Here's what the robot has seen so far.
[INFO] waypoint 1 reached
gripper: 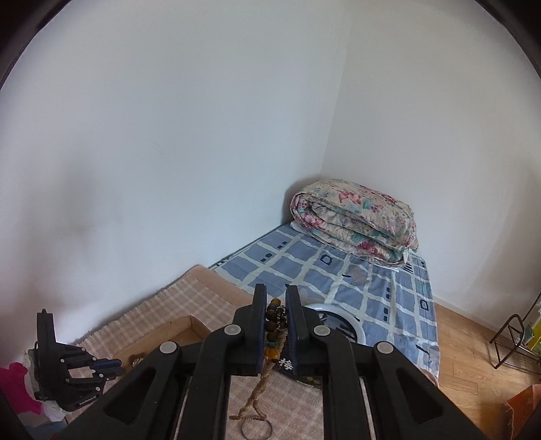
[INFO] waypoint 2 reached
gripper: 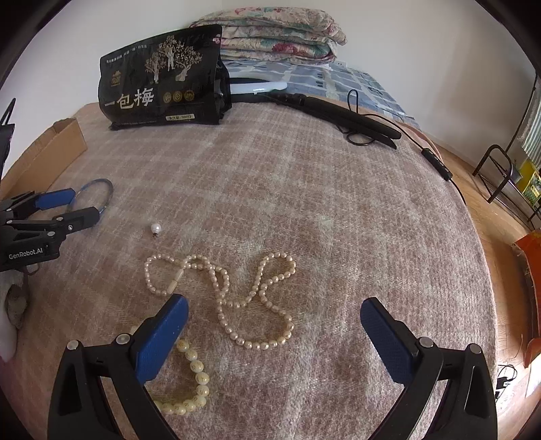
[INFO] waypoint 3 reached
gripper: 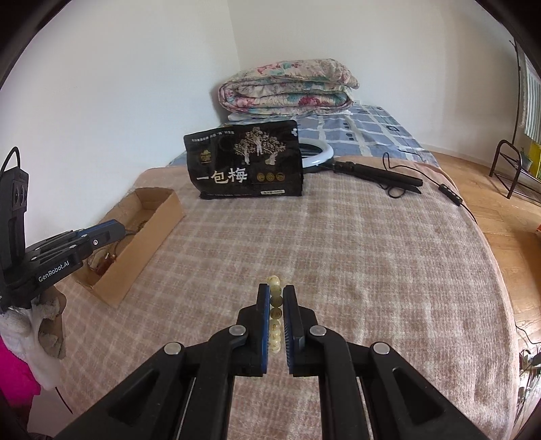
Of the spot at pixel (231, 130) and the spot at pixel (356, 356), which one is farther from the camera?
That would be the spot at pixel (231, 130).
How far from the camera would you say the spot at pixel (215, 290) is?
That's 27.5 cm.
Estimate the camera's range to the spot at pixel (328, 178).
It's roughly 43.5 cm from the lens.
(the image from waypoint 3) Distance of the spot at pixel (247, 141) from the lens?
Maybe 35.9 cm.
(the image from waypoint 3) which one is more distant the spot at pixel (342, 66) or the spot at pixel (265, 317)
The spot at pixel (342, 66) is deeper.
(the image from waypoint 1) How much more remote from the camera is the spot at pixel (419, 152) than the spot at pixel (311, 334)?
Looks like 100.5 cm.
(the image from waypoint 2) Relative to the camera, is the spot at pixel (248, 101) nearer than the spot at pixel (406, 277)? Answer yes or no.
No.
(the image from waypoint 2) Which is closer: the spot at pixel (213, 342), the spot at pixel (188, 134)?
It looks like the spot at pixel (213, 342) is nearer.
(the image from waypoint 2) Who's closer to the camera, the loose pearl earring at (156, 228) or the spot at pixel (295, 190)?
The loose pearl earring at (156, 228) is closest.
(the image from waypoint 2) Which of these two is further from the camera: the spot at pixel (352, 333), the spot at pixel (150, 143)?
My answer is the spot at pixel (150, 143).
